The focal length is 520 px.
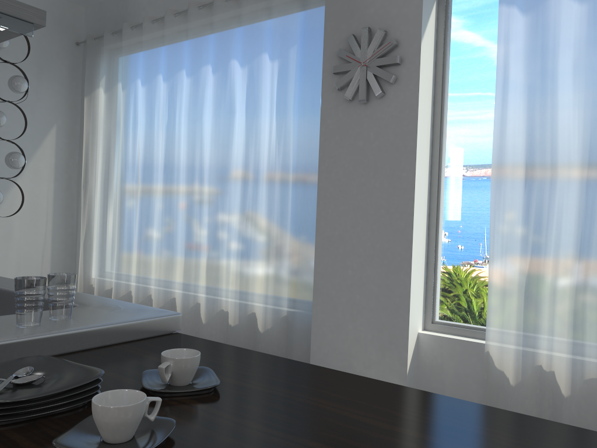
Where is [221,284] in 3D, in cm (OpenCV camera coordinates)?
(-66, 52, 441)

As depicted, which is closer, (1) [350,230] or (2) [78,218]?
(1) [350,230]

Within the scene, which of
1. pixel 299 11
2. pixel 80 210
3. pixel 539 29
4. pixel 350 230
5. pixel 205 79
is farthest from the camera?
pixel 80 210

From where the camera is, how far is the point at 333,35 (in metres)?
3.69

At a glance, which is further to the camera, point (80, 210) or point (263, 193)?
point (80, 210)

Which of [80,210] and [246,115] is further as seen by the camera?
[80,210]

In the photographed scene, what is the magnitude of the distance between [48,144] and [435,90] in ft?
13.6

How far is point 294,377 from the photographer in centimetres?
114

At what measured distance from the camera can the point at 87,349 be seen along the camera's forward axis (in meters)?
1.29

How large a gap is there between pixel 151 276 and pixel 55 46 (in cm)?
275

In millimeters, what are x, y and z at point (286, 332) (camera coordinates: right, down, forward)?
(-93, 847, 4028)

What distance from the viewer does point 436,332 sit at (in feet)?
11.3

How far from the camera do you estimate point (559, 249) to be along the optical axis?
2887 mm

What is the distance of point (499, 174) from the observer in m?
3.09

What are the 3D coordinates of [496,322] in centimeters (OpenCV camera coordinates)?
(117, 59, 307)

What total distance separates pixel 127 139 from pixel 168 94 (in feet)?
2.36

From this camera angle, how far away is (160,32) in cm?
498

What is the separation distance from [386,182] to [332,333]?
3.67ft

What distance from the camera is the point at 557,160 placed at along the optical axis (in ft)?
9.57

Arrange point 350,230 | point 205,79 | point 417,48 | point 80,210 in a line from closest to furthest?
point 417,48, point 350,230, point 205,79, point 80,210

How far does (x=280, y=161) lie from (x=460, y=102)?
139 centimetres

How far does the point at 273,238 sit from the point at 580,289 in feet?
7.01

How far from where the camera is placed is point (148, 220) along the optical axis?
16.3 feet
